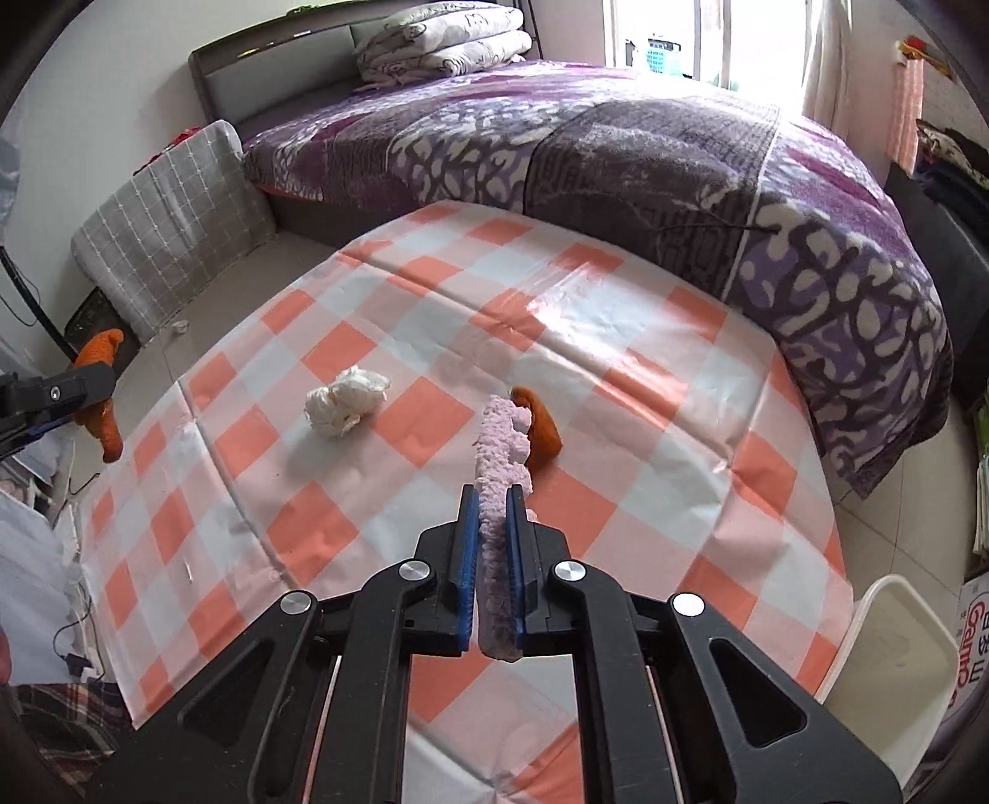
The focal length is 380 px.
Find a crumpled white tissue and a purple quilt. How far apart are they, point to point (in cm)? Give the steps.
Crumpled white tissue: pixel (343, 406), depth ≈ 24.5 cm
Purple quilt: pixel (619, 149), depth ≈ 34.1 cm
Difference across the image ≈ 37.4 cm
Depth difference = 34.1 − 24.5 = 9.6 cm
Distance = √(difference across the image² + depth difference²) = √(37.4² + 9.6²) = 38.6 cm
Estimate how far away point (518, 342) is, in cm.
28.2
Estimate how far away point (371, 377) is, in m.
0.25
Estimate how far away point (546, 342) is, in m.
0.28
